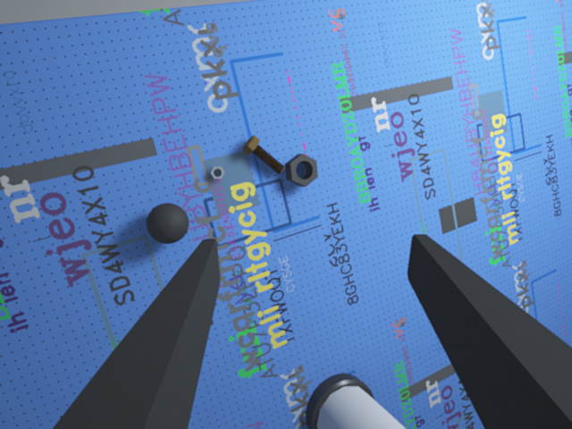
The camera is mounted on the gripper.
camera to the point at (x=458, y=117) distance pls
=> 522 millimetres
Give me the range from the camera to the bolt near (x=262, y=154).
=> 405 millimetres
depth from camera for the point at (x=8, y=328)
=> 343 millimetres
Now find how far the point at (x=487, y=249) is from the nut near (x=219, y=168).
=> 415 millimetres
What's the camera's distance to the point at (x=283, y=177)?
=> 432 millimetres
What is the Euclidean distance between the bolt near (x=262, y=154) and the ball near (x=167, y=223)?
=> 124 millimetres
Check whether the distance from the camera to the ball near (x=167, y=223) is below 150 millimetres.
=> nope
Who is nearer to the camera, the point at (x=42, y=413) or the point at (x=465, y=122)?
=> the point at (x=42, y=413)
